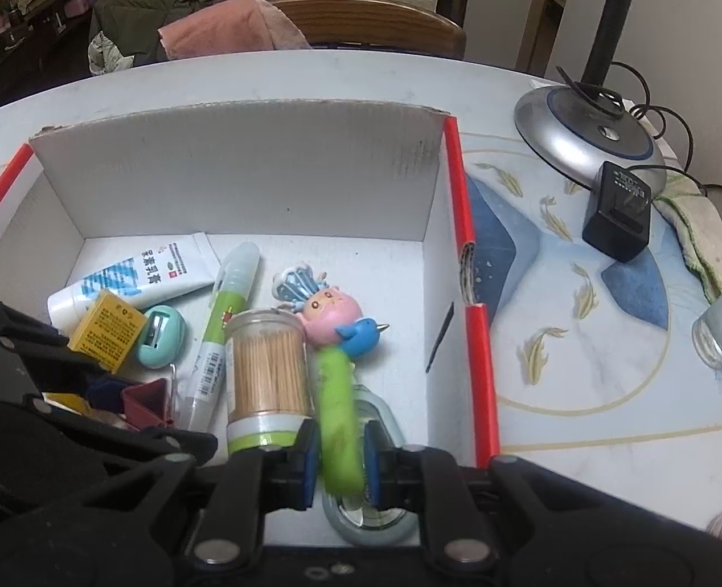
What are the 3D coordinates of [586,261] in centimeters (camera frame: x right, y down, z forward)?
(18.1, -2.9, 30.6)

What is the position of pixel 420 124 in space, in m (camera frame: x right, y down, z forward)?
(0.033, -0.095, 0.223)

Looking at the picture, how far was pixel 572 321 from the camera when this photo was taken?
275 mm

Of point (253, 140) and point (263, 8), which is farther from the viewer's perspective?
point (263, 8)

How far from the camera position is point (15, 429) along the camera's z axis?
0.09 m

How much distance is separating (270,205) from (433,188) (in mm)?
108

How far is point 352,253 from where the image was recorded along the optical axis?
0.973 ft

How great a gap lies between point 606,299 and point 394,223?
0.17 m

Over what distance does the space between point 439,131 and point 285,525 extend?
0.23 meters

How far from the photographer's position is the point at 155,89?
17.33 inches

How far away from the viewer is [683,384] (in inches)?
9.81

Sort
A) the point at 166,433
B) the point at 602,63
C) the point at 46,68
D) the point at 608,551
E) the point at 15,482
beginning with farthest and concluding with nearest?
the point at 46,68 → the point at 602,63 → the point at 166,433 → the point at 15,482 → the point at 608,551

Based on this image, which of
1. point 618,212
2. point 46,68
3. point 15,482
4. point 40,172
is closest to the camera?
point 15,482

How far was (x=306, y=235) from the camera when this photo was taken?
0.30 metres

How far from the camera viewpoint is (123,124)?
8.66 inches

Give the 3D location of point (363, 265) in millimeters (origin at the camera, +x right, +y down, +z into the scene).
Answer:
(2, -19, 291)

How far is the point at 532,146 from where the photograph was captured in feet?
1.24

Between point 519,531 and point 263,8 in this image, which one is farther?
point 263,8

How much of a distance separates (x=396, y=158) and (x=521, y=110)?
24.7cm

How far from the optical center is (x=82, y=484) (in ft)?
0.28

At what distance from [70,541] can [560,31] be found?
1.14 m

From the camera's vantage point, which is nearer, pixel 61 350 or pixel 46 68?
pixel 61 350

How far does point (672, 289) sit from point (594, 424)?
16.4 centimetres
